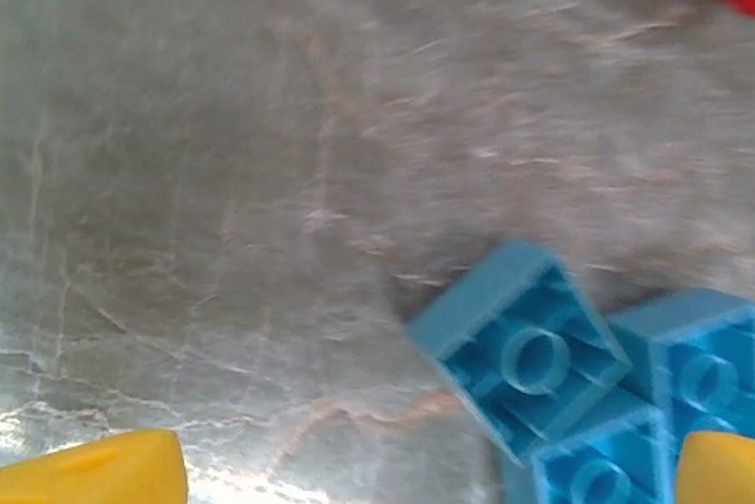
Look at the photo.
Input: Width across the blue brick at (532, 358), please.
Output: 31 millimetres
